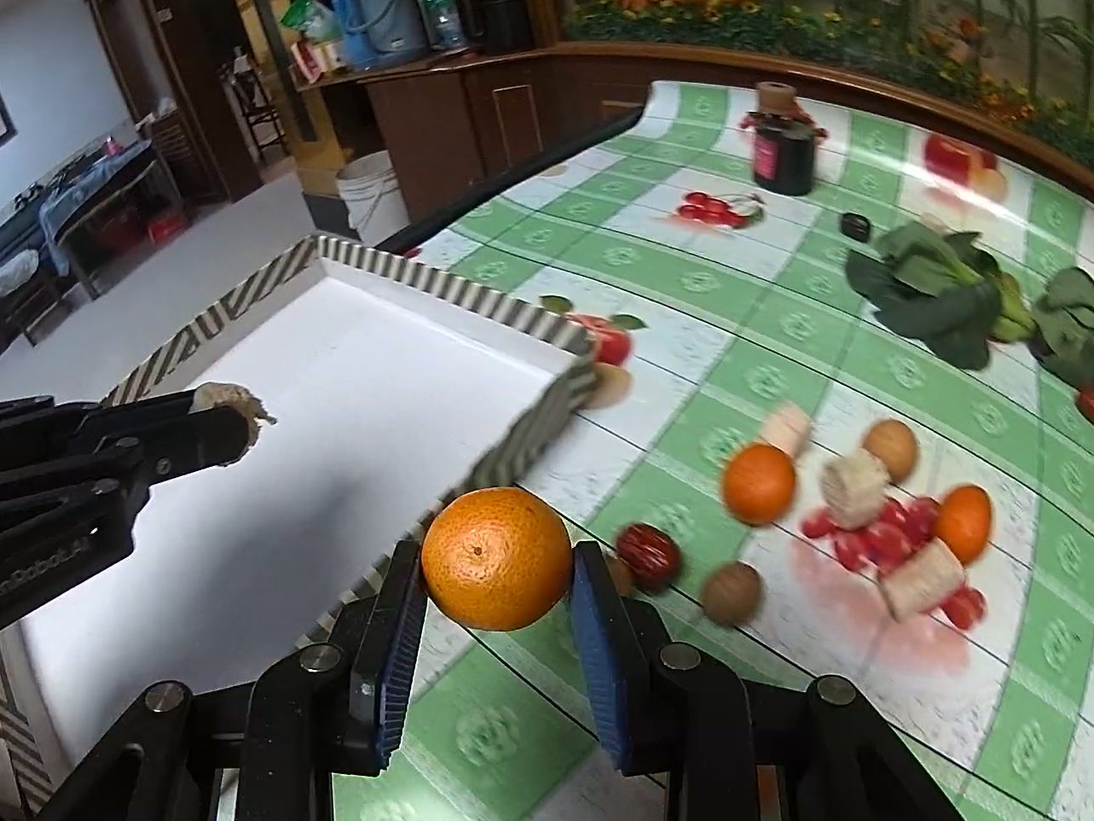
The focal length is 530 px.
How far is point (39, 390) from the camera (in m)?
2.134
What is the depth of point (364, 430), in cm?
25.7
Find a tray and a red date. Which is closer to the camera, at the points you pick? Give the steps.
Tray: at (448, 293), depth ~ 28.0 cm
Red date: at (647, 556), depth ~ 17.3 cm
Comparison: 17.3 < 28.0
Closer: red date
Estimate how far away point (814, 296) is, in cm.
26.5
